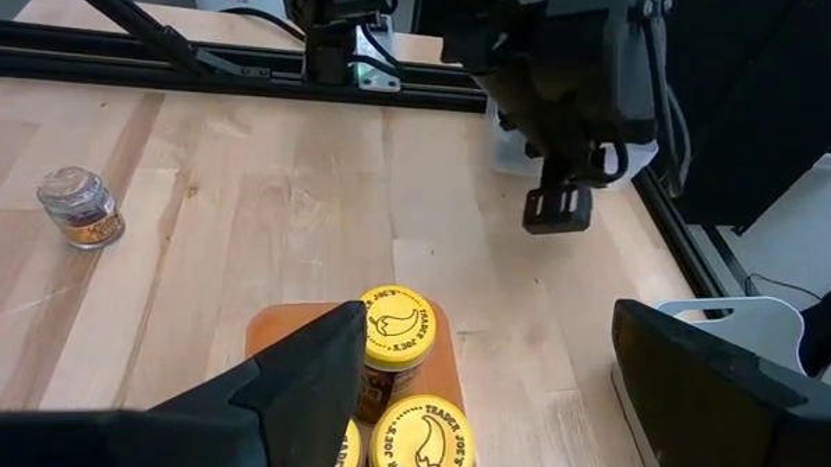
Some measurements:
Question: Tell me whether the spice jar at column 74, row 195 is left or right of the end effector.
Answer: Easy: left.

Question: What's the depth of the spice jar at column 74, row 195 in this frame (centimeters)?
Answer: Approximately 32.5 cm.

